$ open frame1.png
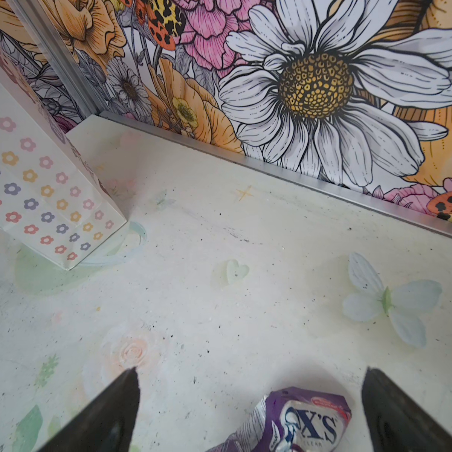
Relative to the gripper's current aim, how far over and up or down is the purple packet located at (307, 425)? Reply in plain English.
Depth aside, aligning with the purple packet located at (307, 425) needs a move of 47 mm right and 127 mm down.
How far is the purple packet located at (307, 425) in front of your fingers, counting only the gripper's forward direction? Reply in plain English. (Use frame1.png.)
Measured along the approach axis, the fingertips are short of the purple packet located at (307, 425) by 56 mm.
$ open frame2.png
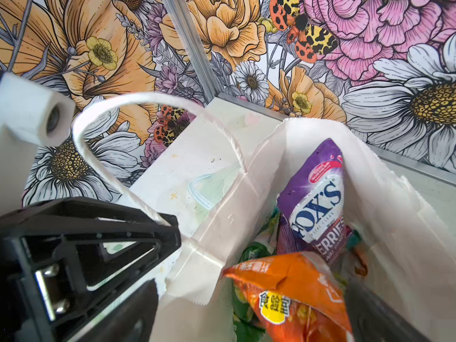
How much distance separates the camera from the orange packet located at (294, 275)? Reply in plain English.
The estimated depth of the orange packet located at (294, 275) from the camera is 157 mm.
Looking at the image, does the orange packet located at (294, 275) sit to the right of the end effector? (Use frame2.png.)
Yes
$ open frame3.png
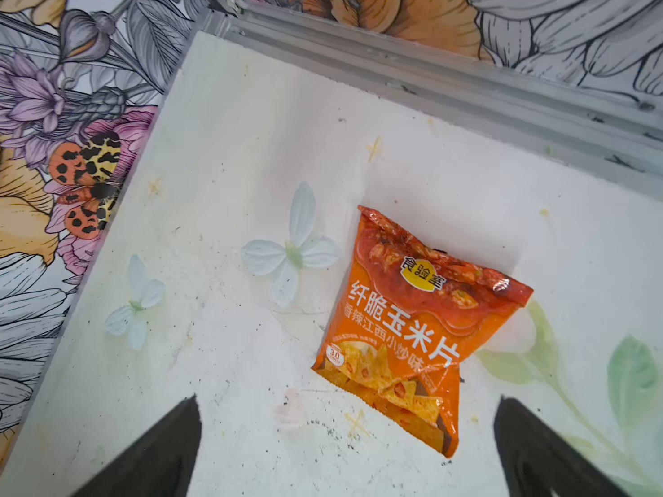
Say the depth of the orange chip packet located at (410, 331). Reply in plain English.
The orange chip packet located at (410, 331) has a depth from the camera of 204 mm.
